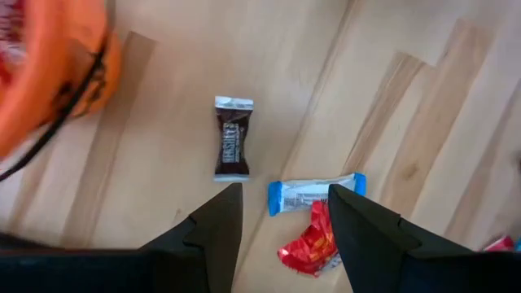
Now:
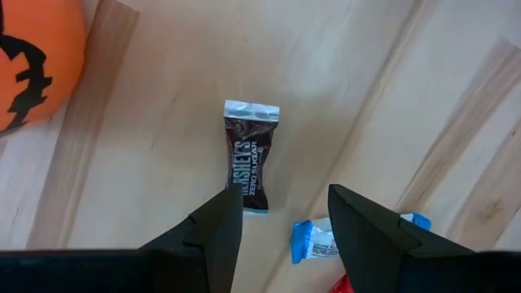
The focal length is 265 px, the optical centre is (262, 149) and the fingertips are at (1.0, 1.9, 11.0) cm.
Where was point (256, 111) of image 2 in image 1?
[236, 103]
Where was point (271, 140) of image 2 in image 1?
[248, 122]
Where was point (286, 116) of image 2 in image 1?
[258, 107]
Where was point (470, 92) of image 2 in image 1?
[383, 85]
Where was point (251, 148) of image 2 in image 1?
[235, 128]
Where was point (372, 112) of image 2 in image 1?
[318, 102]
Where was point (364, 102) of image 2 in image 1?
[312, 95]
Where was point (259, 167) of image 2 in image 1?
[241, 142]
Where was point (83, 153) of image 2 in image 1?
[112, 143]
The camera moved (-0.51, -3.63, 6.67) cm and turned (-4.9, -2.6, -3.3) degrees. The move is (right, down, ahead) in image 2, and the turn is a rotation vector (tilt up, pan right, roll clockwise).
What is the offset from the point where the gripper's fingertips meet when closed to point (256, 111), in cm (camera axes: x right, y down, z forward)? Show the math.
Same point in image 1: (236, 103)
Lens distortion: small
With the camera's turn undone = (236, 103) rotated by (4.9, 2.6, 3.3) degrees = (251, 78)
Parallax in y = 78 − 111 = -33 px
Pixels from centre = 78 − 149 = -71 px
Depth = (focal length × move down − pixels from centre × move ahead) ÷ parallax = (265 × (-3.63) − (-71) × 6.67) ÷ (-33) = (-961.95 − (-473.57)) ÷ (-33) = -488.38 ÷ (-33) = 14.8 cm
Right of the camera = (x − centre x) × depth ÷ focal length = (256 − 262) × 14.8 ÷ 265 = -0.3 cm
Down from the camera = (y − centre y) × depth ÷ focal length = (111 − 149) × 14.8 ÷ 265 = -2.1 cm
From the fingertips = (right, down, depth) − fingertips = (-0.3, -2.1, 14.8) − (1.0, 1.9, 11.0) = (-1.3, -4.0, 3.8) cm
Would the fingertips close on that exact spot? no
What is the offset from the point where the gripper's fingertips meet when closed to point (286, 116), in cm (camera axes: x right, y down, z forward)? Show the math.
Same point in image 1: (258, 107)
Lens distortion: small
With the camera's turn undone = (258, 107) rotated by (4.9, 2.6, 3.3) degrees = (273, 84)
Parallax in y = 84 − 116 = -32 px
Pixels from centre = 84 − 149 = -65 px
Depth = (focal length × move down − pixels from centre × move ahead) ÷ parallax = (265 × (-3.63) − (-65) × 6.67) ÷ (-32) = (-961.95 − (-433.55)) ÷ (-32) = -528.4 ÷ (-32) = 16.5 cm
Right of the camera = (x − centre x) × depth ÷ focal length = (286 − 262) × 16.5 ÷ 265 = 1.5 cm
Down from the camera = (y − centre y) × depth ÷ focal length = (116 − 149) × 16.5 ÷ 265 = -2.1 cm
From the fingertips = (right, down, depth) − fingertips = (1.5, -2.1, 16.5) − (1.0, 1.9, 11.0) = (0.5, -4.0, 5.5) cm
Would the fingertips close on that exact spot? no
